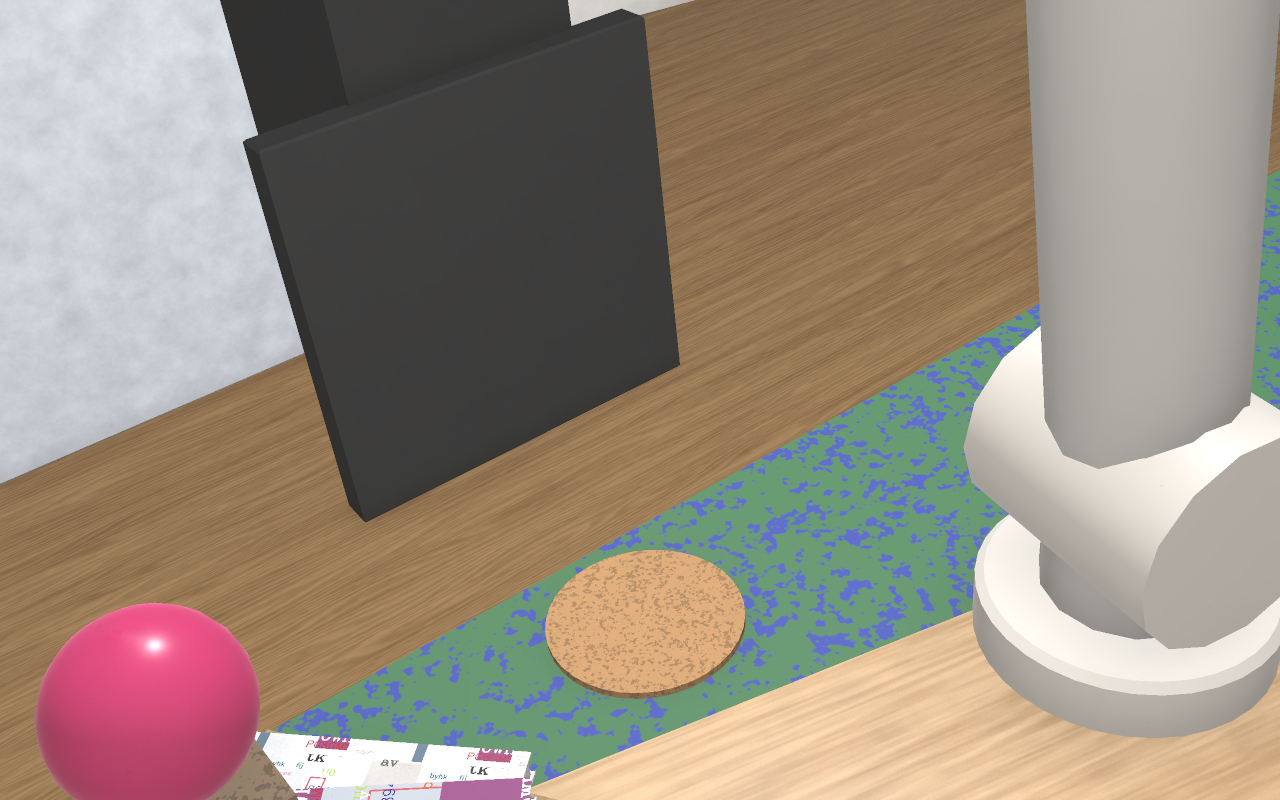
Which is further off, the coaster at (645,624) or the ball at (148,707)?
the coaster
How much more distant from the viewpoint is the surface at (366,227) than the surface at (1021,466), in cm?
133.5 centimeters
At what distance from the camera does the surface at (1203,566) appear, in cm?
54.2 centimeters
I need the actual distance from the surface at (1203,566) to the coaster at (645,624), not the on-screen one. (in cm)
26.4 centimeters
